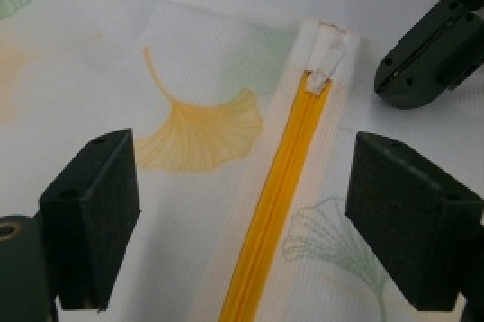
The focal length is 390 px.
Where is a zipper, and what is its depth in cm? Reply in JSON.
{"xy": [330, 47], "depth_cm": 16.6}
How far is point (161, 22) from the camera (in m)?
0.168
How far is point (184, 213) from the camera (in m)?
0.134
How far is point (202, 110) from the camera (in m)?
0.151
